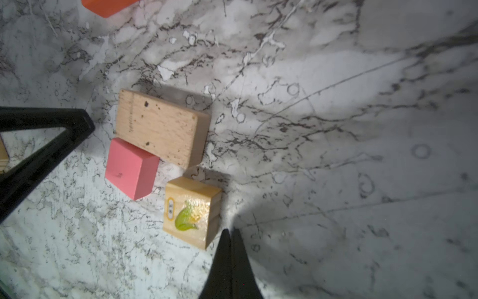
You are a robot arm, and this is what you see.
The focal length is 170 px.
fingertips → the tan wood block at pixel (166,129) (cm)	7
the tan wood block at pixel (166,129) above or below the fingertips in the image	above
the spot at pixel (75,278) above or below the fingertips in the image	below
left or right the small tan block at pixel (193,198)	left
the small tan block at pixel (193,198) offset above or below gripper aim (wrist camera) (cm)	up 2
